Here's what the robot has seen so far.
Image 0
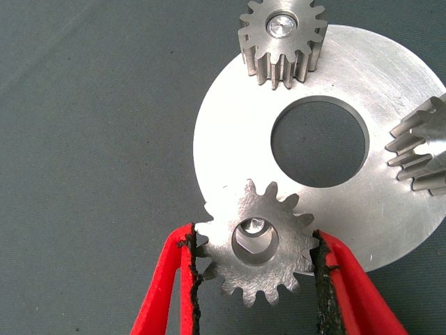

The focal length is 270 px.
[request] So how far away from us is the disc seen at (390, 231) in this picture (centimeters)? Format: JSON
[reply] {"result_cm": 12.9}
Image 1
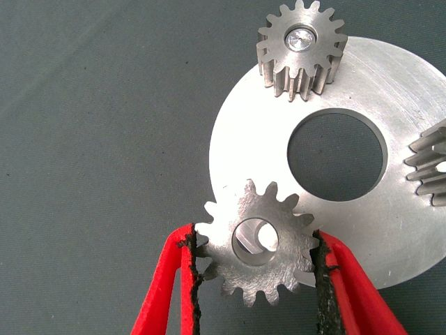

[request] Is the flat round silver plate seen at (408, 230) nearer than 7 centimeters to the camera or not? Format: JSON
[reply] {"result": false}
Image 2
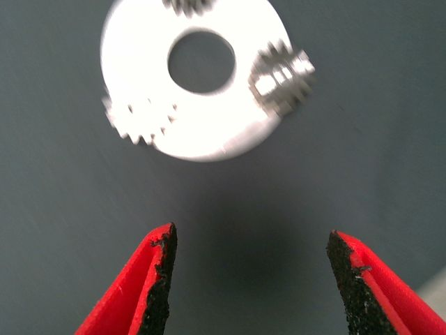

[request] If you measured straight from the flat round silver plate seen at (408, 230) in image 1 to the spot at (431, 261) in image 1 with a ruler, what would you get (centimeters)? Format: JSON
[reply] {"result_cm": 1.7}
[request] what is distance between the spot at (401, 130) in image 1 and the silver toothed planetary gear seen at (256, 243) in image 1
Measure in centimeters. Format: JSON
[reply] {"result_cm": 9.3}
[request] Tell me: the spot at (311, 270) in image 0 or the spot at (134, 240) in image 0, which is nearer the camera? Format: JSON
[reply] {"result": "spot at (311, 270) in image 0"}
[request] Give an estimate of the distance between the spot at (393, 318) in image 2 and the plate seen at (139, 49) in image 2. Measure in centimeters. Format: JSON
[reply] {"result_cm": 19.5}
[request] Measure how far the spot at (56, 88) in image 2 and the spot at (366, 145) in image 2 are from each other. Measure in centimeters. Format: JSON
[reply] {"result_cm": 23.2}
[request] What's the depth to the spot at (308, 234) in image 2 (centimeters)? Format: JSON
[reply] {"result_cm": 21.0}
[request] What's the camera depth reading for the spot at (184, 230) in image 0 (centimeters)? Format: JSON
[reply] {"result_cm": 8.6}
